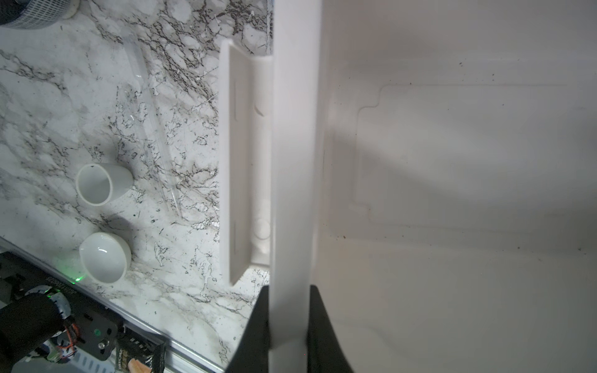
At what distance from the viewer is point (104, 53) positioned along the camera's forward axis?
0.243 metres

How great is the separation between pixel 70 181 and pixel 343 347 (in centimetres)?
36.5

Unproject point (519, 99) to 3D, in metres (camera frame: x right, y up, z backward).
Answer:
(0.242, 0.078, -0.220)

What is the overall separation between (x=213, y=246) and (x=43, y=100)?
272 mm

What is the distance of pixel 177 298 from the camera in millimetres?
281

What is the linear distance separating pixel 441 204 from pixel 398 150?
0.265ft

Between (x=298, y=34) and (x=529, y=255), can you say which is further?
(x=529, y=255)

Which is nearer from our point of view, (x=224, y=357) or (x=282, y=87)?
(x=282, y=87)

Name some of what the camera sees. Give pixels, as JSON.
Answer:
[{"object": "white bin", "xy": [295, 162]}]

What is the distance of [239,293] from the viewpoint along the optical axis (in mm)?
269

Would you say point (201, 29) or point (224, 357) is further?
point (224, 357)

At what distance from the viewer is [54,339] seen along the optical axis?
0.308 metres

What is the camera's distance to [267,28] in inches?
8.65

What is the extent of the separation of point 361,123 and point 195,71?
0.194 m

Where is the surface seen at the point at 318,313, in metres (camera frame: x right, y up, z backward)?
(0.010, -0.045, -0.074)

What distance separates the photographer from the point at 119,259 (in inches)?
10.39

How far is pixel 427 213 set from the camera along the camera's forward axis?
0.249 meters

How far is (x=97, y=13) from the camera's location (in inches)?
9.33
